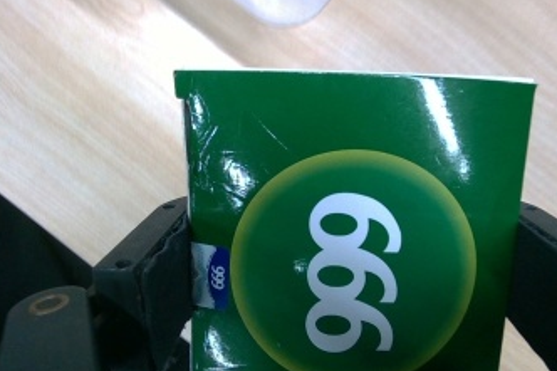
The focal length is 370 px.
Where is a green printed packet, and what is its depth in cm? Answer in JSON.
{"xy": [356, 168], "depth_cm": 7.7}
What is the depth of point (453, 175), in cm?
7.7
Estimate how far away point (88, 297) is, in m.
0.065
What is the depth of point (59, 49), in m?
0.208
